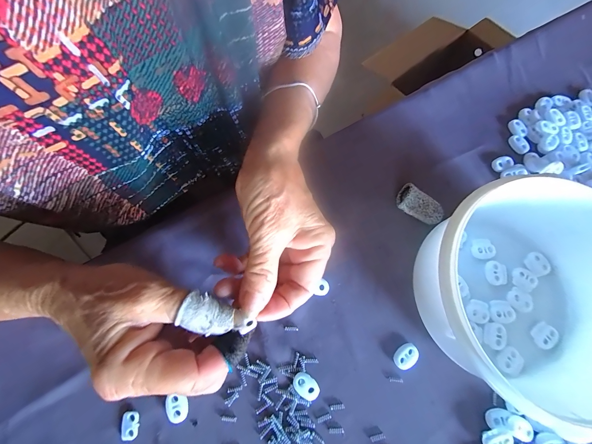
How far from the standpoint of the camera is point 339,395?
21.3 cm

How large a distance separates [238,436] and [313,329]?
98mm

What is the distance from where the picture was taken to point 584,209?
204 millimetres

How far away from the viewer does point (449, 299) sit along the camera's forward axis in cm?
16.9

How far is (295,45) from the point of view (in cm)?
22.9

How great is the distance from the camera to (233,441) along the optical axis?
20.2 centimetres

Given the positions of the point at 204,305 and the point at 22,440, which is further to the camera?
the point at 22,440

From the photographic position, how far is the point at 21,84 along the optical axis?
13.4 cm

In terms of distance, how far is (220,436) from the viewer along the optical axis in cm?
20.2

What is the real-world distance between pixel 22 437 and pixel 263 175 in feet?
0.880

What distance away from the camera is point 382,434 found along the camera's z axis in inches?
8.11

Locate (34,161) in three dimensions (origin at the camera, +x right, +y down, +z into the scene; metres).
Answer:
(-0.179, -0.042, 0.178)

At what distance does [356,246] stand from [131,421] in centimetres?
23.2

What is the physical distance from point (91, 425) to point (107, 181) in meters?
0.189

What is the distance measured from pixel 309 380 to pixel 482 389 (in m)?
0.145

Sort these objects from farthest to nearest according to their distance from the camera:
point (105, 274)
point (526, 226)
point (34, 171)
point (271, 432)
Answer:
1. point (526, 226)
2. point (271, 432)
3. point (34, 171)
4. point (105, 274)

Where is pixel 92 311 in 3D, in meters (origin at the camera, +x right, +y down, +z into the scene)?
(-0.112, 0.049, 0.143)

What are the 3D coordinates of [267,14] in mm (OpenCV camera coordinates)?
(-22, -159, 200)

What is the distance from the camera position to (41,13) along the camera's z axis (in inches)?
4.68

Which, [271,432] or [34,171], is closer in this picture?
[34,171]

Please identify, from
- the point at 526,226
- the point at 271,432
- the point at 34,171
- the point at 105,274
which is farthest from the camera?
the point at 526,226

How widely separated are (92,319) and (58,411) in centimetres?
13.8

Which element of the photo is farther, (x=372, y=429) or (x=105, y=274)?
(x=372, y=429)
